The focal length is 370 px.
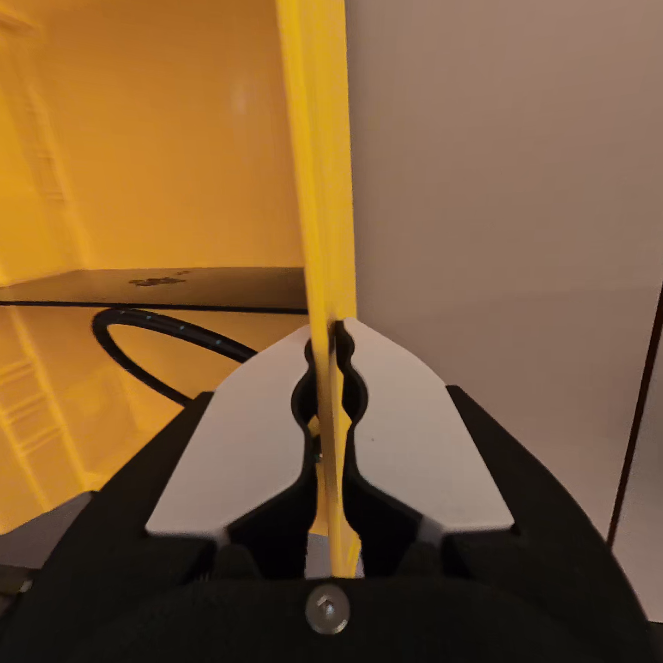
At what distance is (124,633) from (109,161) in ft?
0.77

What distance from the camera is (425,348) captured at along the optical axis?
22.4cm

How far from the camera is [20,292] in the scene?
0.19 m

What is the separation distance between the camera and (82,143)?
214 millimetres

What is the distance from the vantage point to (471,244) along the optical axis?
0.649 feet

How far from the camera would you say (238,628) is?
46mm

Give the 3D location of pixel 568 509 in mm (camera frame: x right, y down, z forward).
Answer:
(43, 32, 65)

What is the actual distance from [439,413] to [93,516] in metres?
0.07

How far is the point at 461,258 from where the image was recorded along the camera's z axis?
7.93 inches

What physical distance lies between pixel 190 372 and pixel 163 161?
12.4 cm

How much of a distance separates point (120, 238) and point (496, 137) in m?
0.21

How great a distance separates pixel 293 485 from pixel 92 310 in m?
0.23

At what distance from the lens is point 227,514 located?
65 mm

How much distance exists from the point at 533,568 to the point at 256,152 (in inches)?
7.82

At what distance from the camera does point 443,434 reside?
0.08 meters

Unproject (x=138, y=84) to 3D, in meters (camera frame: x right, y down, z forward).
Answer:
(-0.097, -0.124, 0.196)

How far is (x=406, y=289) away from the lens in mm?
214

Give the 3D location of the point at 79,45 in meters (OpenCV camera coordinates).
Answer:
(-0.126, -0.143, 0.196)
